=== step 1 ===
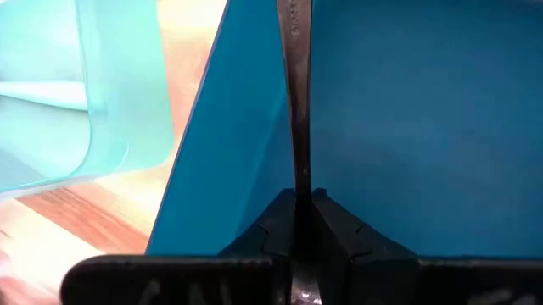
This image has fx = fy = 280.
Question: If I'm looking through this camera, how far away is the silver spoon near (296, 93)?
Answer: 80 millimetres.

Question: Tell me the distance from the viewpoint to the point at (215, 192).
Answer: 136 millimetres.

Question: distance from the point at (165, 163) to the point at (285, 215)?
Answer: 129 millimetres.

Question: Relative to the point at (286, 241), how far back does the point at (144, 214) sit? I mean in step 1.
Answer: 121 millimetres.

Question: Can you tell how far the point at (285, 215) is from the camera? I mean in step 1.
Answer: 79 millimetres.

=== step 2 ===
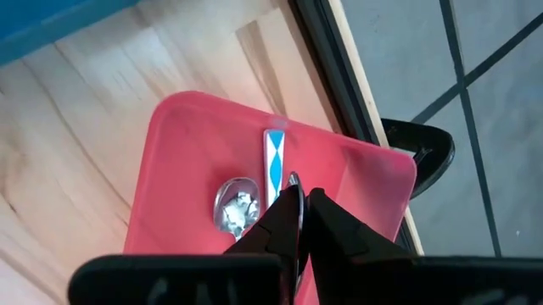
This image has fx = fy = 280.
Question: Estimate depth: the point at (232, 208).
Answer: 200 millimetres.

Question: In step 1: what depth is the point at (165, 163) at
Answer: 183 millimetres.

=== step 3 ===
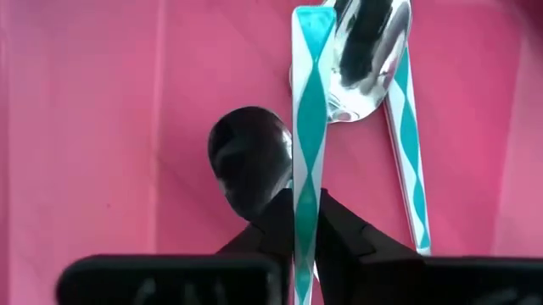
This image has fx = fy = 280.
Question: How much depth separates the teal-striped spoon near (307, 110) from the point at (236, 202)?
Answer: 33 millimetres.

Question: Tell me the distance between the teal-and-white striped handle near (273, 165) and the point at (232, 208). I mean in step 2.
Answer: 46 millimetres.

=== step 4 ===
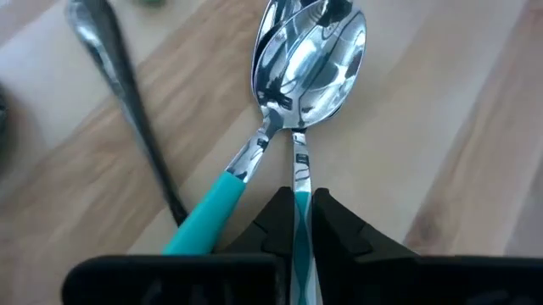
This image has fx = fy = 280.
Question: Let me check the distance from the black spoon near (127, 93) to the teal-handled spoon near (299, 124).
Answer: 61 millimetres.

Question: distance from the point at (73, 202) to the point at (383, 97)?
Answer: 121 millimetres.

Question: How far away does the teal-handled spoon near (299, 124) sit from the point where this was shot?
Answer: 101 millimetres.

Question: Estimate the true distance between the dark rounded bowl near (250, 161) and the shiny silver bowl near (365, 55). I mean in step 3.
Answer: 58 millimetres.

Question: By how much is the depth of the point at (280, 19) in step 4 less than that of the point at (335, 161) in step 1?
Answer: 50 millimetres.

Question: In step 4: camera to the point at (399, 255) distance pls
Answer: 59 millimetres.

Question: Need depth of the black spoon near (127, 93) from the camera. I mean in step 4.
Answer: 95 millimetres.

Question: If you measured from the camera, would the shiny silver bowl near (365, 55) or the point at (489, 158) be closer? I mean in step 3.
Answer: The shiny silver bowl near (365, 55).

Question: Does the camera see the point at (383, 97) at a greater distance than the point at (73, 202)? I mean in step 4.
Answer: Yes.

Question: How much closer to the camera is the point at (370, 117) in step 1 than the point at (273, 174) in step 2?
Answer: 74 millimetres.

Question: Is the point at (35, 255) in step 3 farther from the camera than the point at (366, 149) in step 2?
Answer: No.

